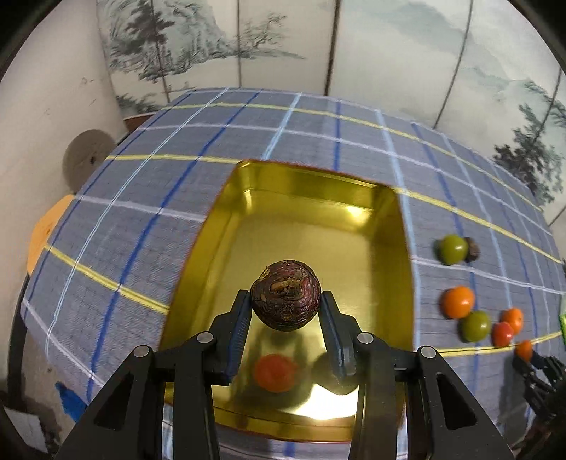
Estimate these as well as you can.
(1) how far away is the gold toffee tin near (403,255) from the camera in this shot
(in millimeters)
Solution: 172 mm
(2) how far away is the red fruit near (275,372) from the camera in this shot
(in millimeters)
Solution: 133 mm
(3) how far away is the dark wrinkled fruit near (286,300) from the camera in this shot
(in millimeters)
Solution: 106 mm
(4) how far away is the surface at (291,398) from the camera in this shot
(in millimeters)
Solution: 142 mm
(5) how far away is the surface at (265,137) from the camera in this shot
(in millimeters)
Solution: 337 mm
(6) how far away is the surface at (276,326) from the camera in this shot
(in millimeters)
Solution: 111 mm
